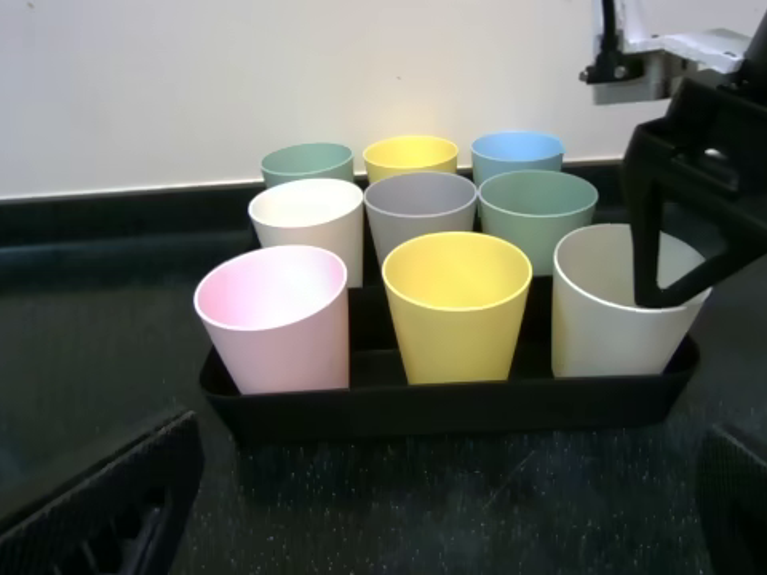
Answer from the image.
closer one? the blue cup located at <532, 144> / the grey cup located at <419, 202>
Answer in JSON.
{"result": "grey cup"}
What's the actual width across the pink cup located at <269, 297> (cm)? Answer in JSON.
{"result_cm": 6.7}
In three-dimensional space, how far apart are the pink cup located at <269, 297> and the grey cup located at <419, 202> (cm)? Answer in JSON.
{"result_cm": 13.7}
